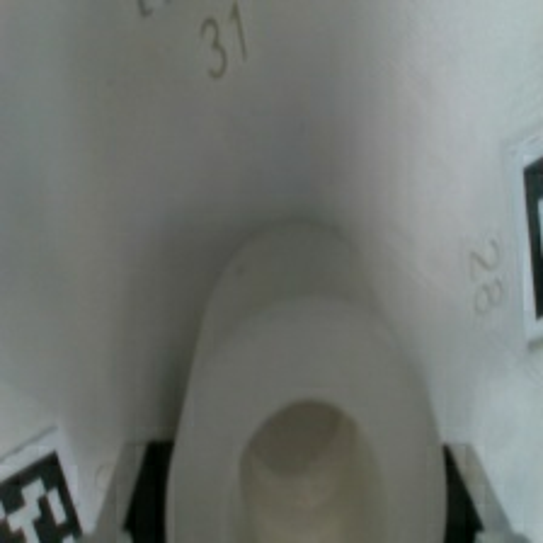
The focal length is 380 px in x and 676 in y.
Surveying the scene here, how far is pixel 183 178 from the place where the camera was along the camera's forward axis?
0.095 m

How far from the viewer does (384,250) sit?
0.330ft

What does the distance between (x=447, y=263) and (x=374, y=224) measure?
21 mm

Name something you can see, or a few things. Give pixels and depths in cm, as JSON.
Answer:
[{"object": "disc", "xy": [146, 219], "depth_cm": 9.7}]

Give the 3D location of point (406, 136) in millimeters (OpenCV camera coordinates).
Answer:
(33, -18, 96)

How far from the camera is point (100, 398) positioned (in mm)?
104

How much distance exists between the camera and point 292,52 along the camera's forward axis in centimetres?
9.1

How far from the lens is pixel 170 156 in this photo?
94mm

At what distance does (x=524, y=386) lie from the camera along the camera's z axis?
0.109m

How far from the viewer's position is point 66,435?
0.347 feet

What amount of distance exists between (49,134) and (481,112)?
0.345 ft

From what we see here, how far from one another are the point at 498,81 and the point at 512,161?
1.2 cm

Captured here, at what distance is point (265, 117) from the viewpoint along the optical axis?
3.68 inches

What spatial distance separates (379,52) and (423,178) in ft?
0.070

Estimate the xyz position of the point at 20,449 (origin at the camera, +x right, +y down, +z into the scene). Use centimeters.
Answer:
(-7.0, 2.8, 10.5)
